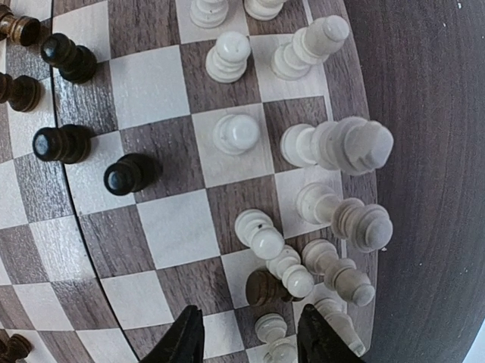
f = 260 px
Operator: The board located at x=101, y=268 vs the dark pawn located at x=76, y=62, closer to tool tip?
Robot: the board
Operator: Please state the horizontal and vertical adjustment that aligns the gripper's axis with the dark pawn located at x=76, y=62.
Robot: left 64 mm and up 97 mm
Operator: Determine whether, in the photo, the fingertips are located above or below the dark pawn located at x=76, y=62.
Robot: below
